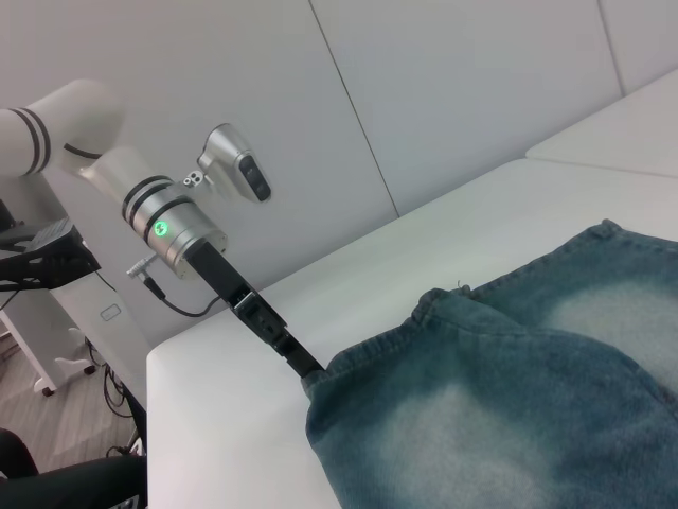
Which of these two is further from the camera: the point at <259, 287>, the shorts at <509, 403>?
point at <259, 287>
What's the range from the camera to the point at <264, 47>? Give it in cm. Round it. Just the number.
80
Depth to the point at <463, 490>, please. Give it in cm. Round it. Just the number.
39
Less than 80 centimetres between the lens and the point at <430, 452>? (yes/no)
yes
